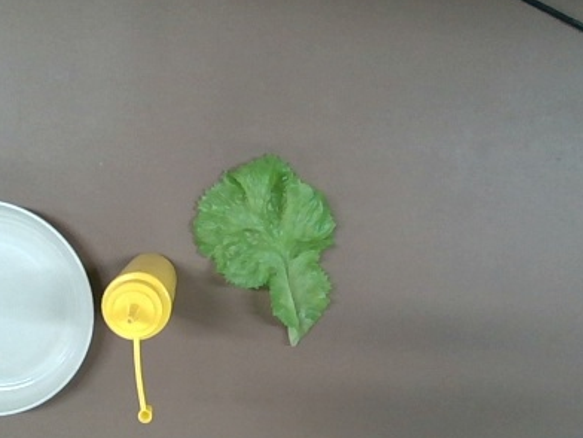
I'd like to know the width of the lettuce leaf near x=265, y=224. roughly 14.1cm
Compute the depth of the yellow squeeze bottle near x=140, y=297 in camera coordinates. I'd say 38.2cm.
What is the distance between the camera and the lettuce leaf near x=265, y=224? About 51.1cm from the camera.
